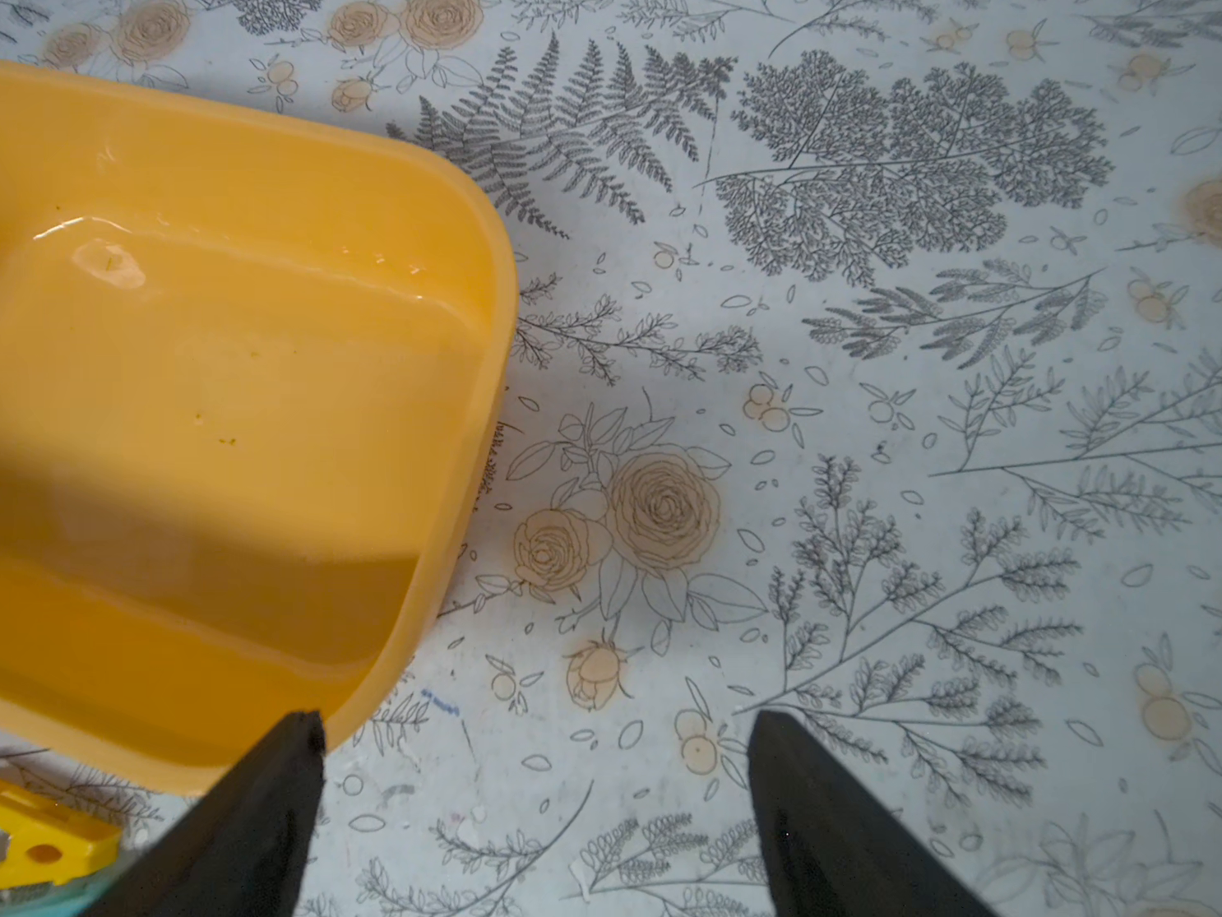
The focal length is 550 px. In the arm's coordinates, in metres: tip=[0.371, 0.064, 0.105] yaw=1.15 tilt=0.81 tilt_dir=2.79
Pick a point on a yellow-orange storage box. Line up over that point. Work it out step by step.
Yellow-orange storage box: at (181, 414)
Spot straight below the gripper: (557, 695)
Gap right in the picture ≈ -0.146 m
Gap up in the picture ≈ 0.091 m
Picture right, in the arm's axes = (cos(yaw), sin(yaw)) = (cos(1.15), sin(1.15)) = (0.408, 0.913)
Picture up, in the arm's axes = (-sin(yaw), cos(yaw)) = (-0.913, 0.408)
Move = gap right × picture right + gap up × picture up = -0.146 × (0.408, 0.913) + 0.091 × (-0.913, 0.408) = (-0.143, -0.096) m
Goal = tip + move = (0.371, 0.064) + (-0.143, -0.096) = (0.228, -0.032) m
Length of the move = √((-0.143)² + (-0.096)²) = 0.172 m
Lined up before moving (within 0.02 m)? 0.172 ≥ 0.02, so no
